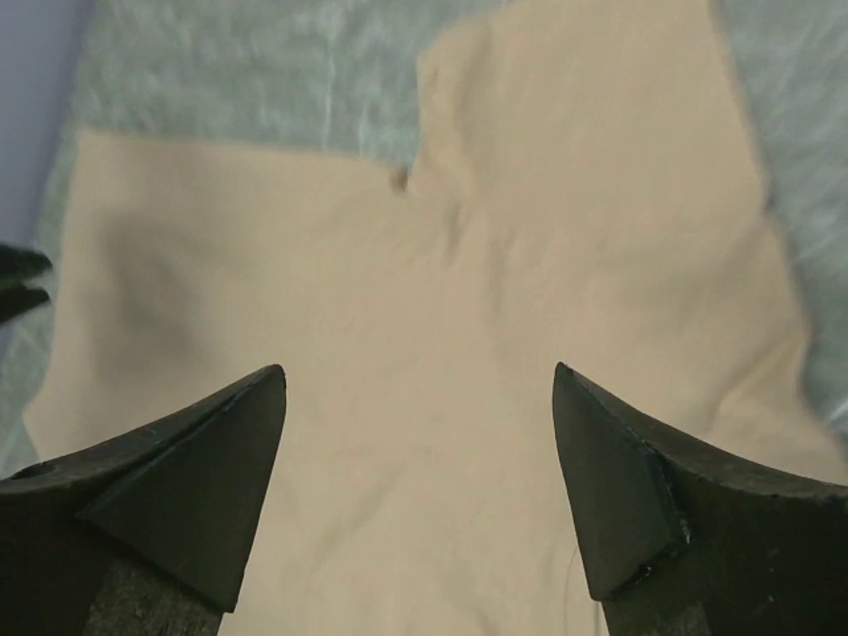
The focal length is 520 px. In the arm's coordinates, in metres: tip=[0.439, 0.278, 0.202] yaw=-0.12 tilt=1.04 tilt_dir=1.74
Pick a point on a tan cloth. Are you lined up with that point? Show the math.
Tan cloth: at (578, 224)
Going straight down, the gripper lands at: (563, 374)
Offset right in the image ≈ 0.012 m
Offset up in the image ≈ 0.088 m
Image right, in the arm's axes = (cos(yaw), sin(yaw)) = (cos(-0.12), sin(-0.12)) = (0.993, -0.120)
Image up, in the arm's axes = (-sin(yaw), cos(yaw)) = (0.120, 0.993)
Move = offset right * image right + offset up * image up = 0.012 * (0.993, -0.120) + 0.088 * (0.120, 0.993) = (0.022, 0.086) m
Target = tip + move = (0.439, 0.278) + (0.022, 0.086) = (0.461, 0.364) m
Length of the move = sqrt(0.022^2 + 0.086^2) = 0.089 m
Lined up (within 0.02 m)? 0.089 >= 0.02, so no
